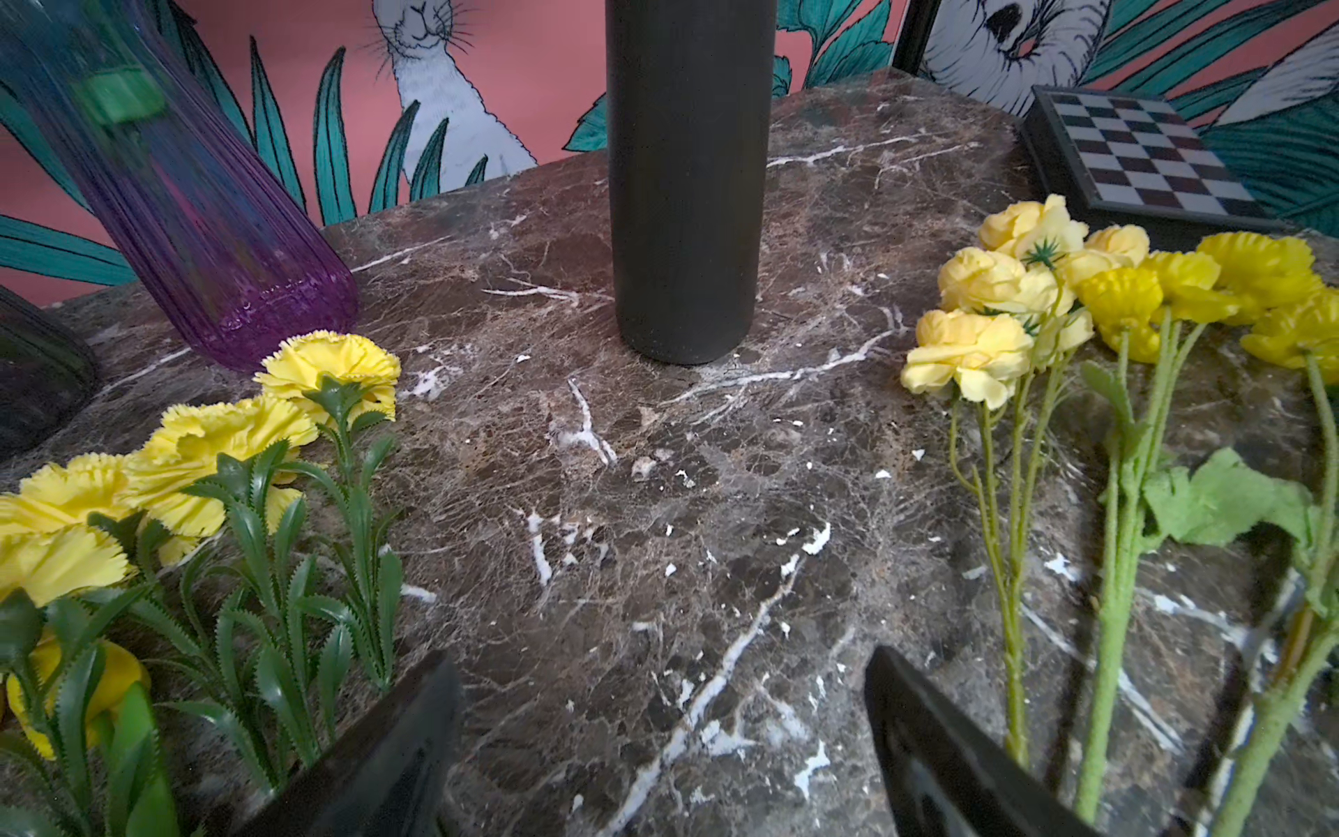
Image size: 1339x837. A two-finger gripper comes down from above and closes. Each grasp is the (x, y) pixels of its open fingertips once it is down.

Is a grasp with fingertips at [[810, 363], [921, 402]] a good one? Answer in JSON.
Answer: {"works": false, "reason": "finger_hits_object"}

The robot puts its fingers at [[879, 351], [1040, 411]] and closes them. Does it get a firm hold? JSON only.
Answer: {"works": true}

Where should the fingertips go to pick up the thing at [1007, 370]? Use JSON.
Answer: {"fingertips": [[882, 352], [1044, 404]]}

